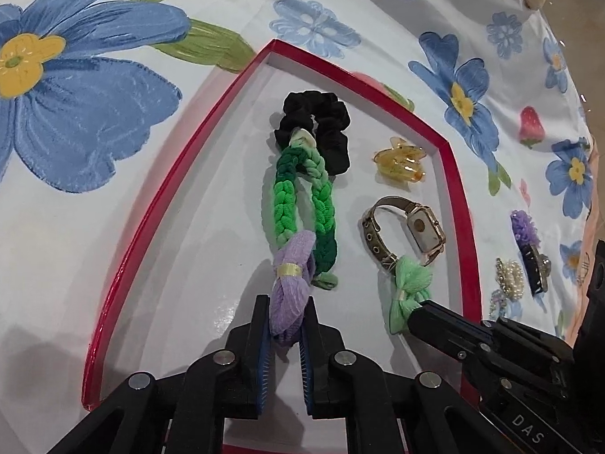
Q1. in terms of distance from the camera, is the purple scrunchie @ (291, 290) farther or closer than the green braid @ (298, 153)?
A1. closer

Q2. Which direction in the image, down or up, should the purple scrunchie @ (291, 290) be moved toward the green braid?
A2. up

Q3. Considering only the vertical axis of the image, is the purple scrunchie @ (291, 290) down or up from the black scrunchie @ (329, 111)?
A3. down

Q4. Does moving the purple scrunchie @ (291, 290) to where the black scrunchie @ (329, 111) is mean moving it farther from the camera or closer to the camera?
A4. farther

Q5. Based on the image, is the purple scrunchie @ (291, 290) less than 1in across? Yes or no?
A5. yes

